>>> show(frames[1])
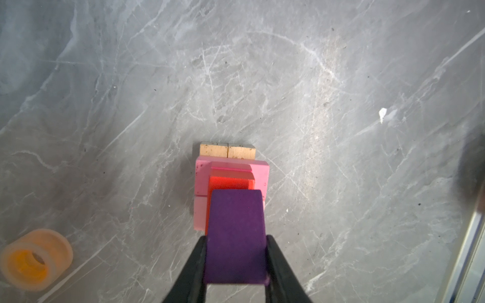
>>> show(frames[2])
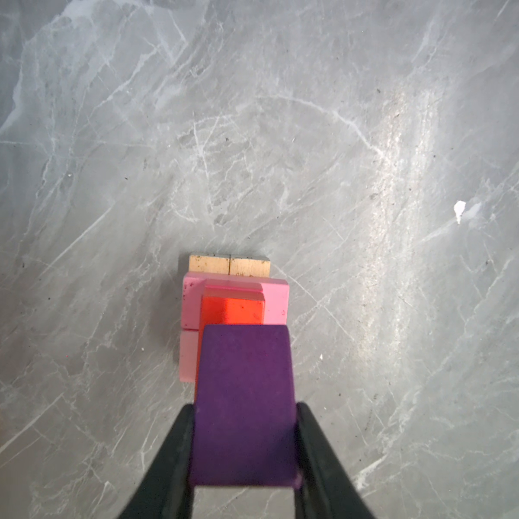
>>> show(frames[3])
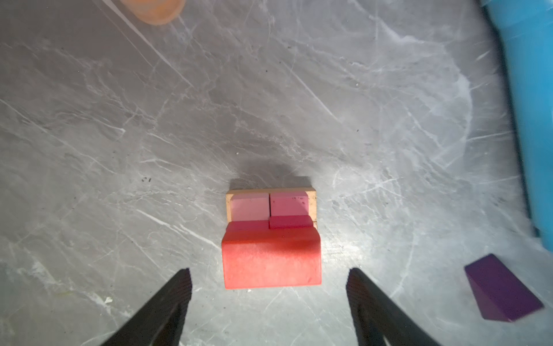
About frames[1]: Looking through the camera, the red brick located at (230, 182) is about 4.2 in away.
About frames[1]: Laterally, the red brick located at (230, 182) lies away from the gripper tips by 0.1 in to the left.
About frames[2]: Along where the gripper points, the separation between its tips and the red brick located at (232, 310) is 1.9 in.
